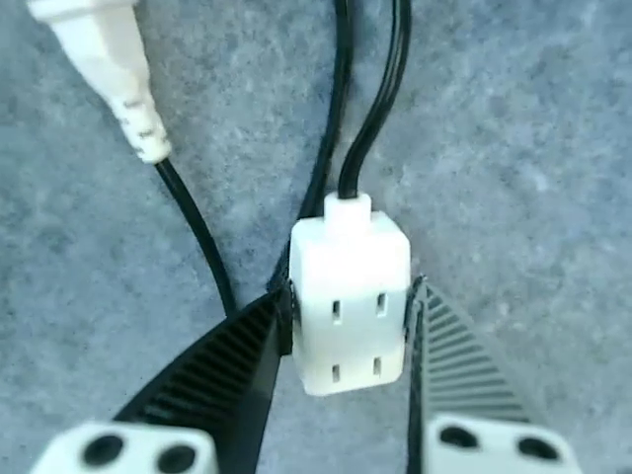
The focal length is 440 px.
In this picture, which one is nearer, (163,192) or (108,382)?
(163,192)

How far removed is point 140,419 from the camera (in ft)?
0.268

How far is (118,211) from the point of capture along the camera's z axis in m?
0.126

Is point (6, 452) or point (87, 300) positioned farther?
point (6, 452)

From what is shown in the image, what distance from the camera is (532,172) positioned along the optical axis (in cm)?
12.0

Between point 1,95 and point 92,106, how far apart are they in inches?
0.90

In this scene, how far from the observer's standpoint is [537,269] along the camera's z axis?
13.4cm

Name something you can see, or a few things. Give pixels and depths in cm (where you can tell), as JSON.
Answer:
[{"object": "white two-socket outlet block", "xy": [348, 311]}, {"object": "loose white plug", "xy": [104, 64], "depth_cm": 10.0}]

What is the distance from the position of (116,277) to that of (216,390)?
6.2 centimetres

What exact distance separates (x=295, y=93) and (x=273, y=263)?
50mm

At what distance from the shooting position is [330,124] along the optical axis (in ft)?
0.375

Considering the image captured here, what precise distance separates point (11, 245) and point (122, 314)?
37 mm

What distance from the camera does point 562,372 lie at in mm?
153

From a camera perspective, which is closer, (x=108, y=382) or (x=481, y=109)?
(x=481, y=109)

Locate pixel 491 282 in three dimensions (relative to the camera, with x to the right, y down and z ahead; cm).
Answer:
(5.4, 1.3, 13.7)

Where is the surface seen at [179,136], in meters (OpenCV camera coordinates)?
(-0.036, -0.027, 0.117)

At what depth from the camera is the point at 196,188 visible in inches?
4.85

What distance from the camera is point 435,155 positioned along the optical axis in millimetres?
118
